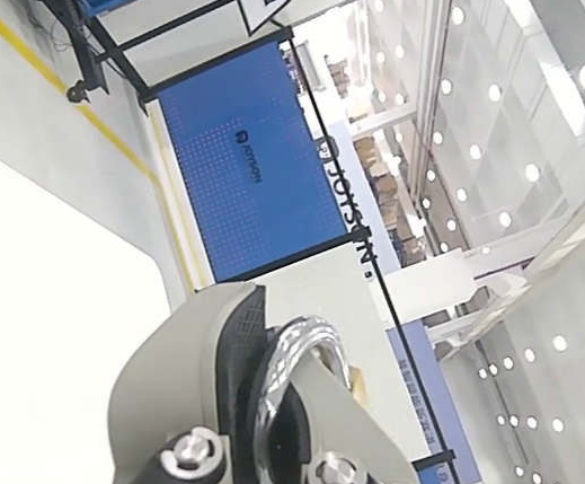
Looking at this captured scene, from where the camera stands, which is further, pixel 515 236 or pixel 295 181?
pixel 515 236

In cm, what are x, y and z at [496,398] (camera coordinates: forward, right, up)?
(886.1, 346.3, -261.9)

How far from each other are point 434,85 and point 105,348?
916.5 centimetres

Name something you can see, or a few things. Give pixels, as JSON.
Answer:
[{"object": "steel shackle", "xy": [280, 375]}]

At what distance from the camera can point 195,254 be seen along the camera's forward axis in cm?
353.3

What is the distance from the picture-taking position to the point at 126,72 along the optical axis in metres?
3.538

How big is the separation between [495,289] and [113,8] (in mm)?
7448

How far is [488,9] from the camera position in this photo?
8.527 m

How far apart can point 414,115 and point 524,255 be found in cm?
280.1

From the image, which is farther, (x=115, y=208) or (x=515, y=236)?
(x=515, y=236)

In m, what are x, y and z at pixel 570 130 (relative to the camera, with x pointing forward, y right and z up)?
(7.943, 3.905, 1.548)

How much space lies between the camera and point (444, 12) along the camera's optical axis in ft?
29.345

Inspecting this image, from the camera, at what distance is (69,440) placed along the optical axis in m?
0.419

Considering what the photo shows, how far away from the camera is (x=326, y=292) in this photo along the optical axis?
3287 mm

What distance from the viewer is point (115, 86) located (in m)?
3.354

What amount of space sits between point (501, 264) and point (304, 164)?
591.5 centimetres

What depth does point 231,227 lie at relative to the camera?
3532 mm
